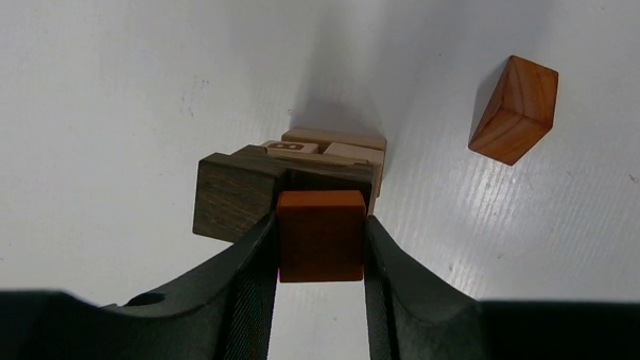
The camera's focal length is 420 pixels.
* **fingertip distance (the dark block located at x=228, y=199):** 1.4 inches.
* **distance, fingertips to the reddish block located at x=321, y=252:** 0.5 inches.
